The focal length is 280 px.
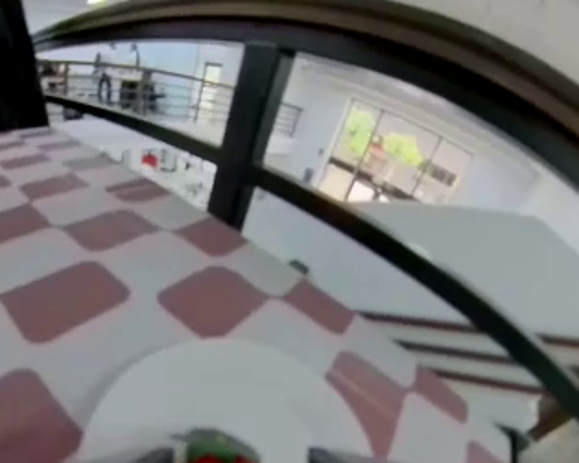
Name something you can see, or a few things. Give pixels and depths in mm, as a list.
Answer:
- white plate (190, 397): 119 mm

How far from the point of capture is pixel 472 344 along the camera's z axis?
151.8 centimetres

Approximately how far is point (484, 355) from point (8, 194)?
2115mm

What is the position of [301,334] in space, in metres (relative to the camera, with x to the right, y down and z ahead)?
(0.011, 0.079, 0.209)

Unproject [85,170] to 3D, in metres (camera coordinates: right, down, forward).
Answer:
(-0.293, -0.109, 0.357)

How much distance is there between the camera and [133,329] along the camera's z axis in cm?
15.2

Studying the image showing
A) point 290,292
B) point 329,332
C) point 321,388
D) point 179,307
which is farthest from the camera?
point 290,292

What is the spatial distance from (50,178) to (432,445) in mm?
515

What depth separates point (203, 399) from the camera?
4.79 inches

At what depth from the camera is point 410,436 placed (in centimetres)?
16.0

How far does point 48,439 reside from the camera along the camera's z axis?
0.236 ft

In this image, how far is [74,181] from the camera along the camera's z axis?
0.316m

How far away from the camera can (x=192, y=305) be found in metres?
0.192

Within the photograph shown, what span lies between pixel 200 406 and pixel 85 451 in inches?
2.42

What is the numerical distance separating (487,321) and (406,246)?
12.5cm

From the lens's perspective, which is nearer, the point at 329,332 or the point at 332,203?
the point at 329,332

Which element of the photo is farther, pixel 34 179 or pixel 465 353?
pixel 465 353

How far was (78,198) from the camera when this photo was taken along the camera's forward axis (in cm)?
27.8
